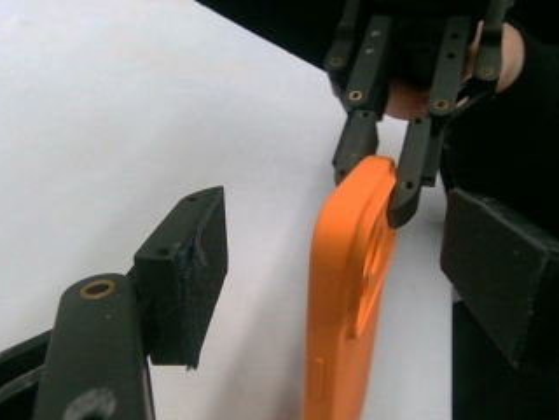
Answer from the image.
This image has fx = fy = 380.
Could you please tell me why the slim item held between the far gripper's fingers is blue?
It isn't blue; it's orange.

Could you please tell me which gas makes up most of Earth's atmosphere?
Nitrogen

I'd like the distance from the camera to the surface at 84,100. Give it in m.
Depth: 0.321 m.

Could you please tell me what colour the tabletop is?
The tabletop is white.

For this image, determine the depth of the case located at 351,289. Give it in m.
It's roughly 0.108 m from the lens.

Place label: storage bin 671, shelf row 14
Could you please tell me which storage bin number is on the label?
Bin 671

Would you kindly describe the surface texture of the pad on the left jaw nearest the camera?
Dark, rough and scuffed

